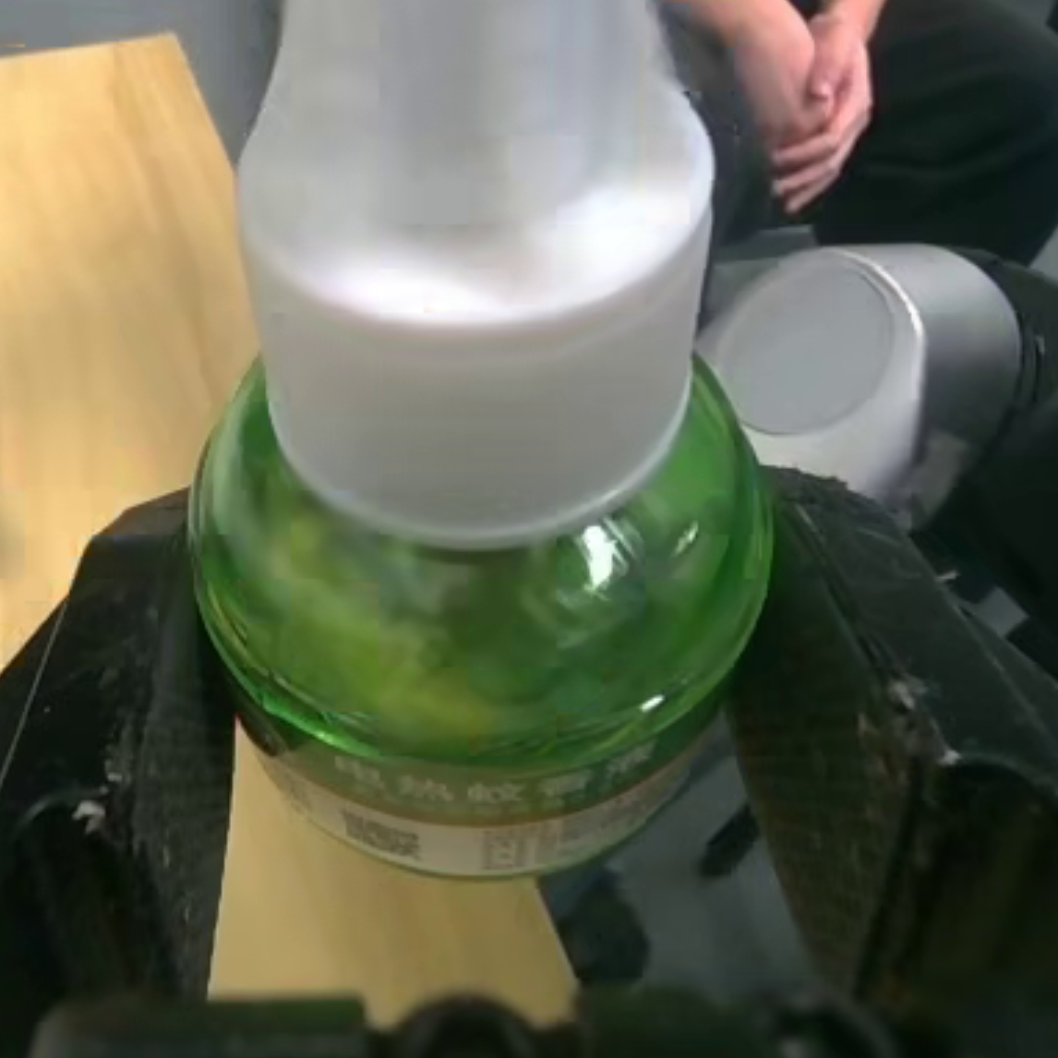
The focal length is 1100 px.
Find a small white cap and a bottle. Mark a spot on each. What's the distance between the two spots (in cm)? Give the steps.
Small white cap: pixel (474, 175), depth ≈ 5.6 cm
Bottle: pixel (480, 530), depth ≈ 6.4 cm
Gap across the image ≈ 1.9 cm
Depth gap = 6.4 - 5.6 = 0.8 cm
Straight-line distance = √(gap across the image² + depth gap²) = √(1.9² + 0.8²) = 2.1 cm
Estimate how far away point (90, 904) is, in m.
0.064
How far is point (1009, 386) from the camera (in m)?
0.291
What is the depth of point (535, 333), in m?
0.057
